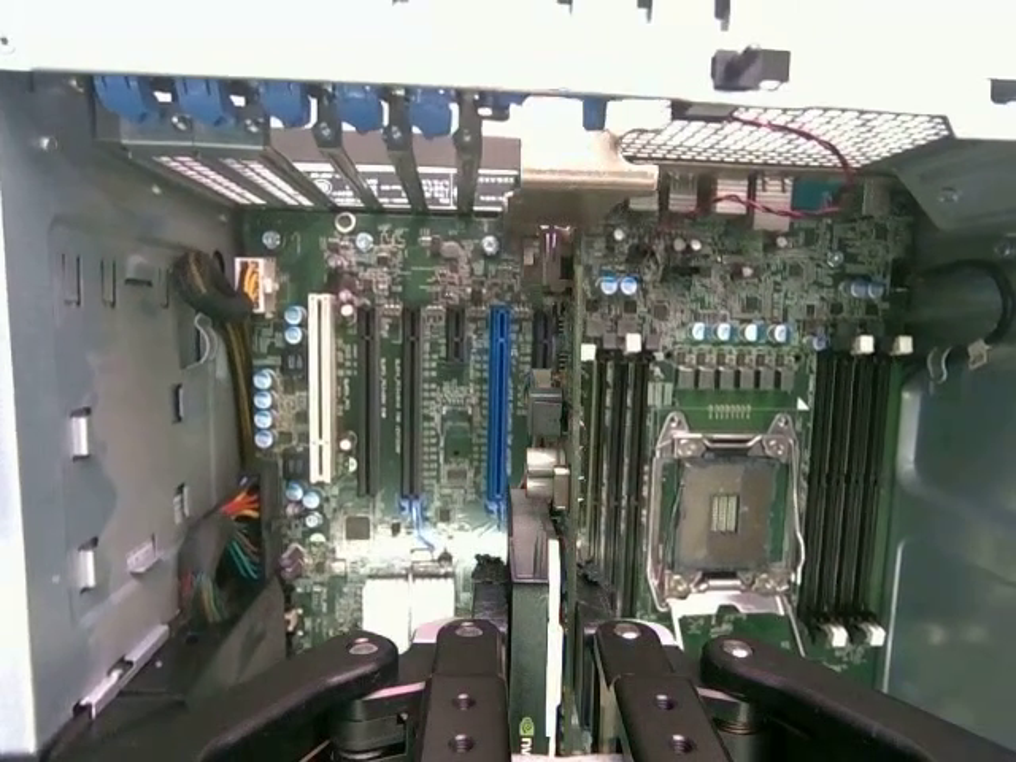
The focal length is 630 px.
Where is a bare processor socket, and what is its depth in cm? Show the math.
Position in the image: (724, 508)
Edges: (723, 432), (723, 586)
Span in the image = 586 - 432 = 154 px
Physical span: about 7.9 cm
Distance from the camera = focal length * physical span / span in the image = 630 * 7.9 / 154 = 32.3 cm
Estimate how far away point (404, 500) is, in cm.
28.9
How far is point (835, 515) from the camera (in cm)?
31.9
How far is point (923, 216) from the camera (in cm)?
30.1
